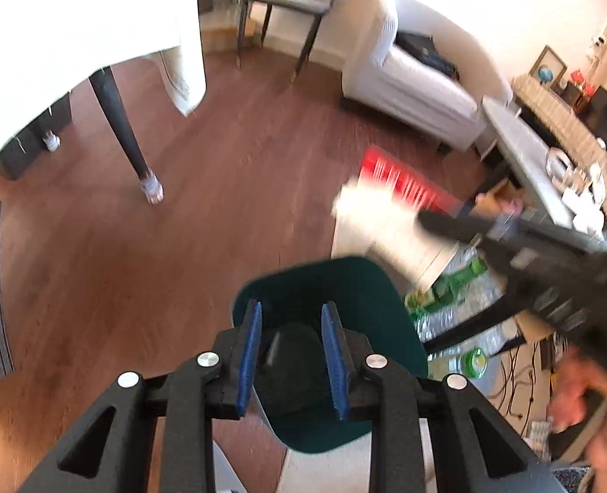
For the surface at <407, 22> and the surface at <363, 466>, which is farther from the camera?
surface at <407, 22>
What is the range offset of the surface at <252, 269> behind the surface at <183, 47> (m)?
0.321
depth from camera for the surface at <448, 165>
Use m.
1.218
